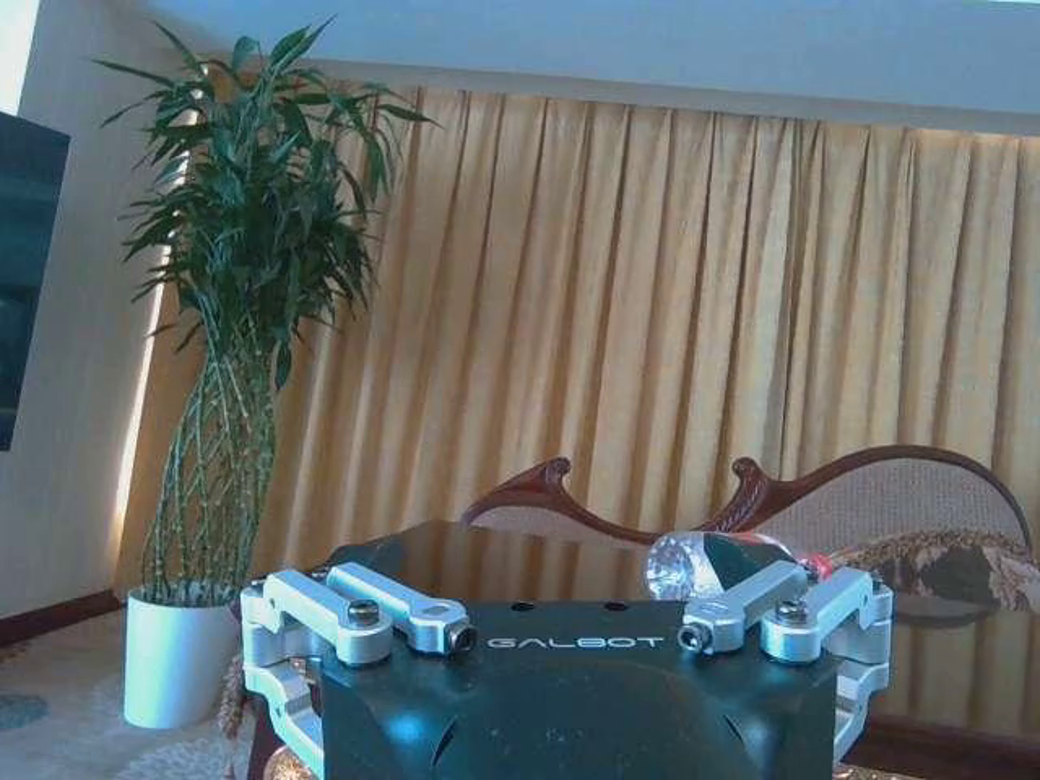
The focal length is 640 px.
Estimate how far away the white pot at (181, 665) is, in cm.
182.2
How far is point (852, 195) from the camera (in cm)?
246.7
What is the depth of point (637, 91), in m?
2.479
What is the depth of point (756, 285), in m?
2.428
